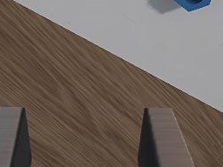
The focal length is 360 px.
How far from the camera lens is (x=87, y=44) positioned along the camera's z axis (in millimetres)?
364

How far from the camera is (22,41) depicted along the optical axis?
1.171 ft

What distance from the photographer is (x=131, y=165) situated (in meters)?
0.489

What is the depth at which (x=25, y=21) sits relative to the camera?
34.3cm

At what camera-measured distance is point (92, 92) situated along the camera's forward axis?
0.405m

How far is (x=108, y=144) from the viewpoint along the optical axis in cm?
46.1
